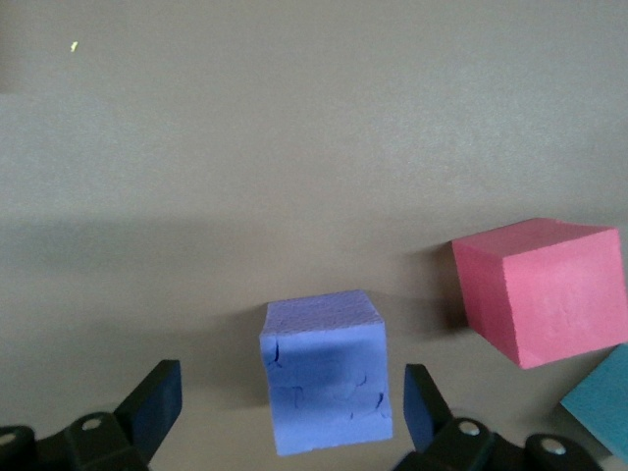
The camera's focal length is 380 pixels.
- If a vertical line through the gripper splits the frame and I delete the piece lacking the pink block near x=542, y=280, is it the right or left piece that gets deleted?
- left
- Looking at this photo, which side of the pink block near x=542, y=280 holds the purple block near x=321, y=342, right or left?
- left
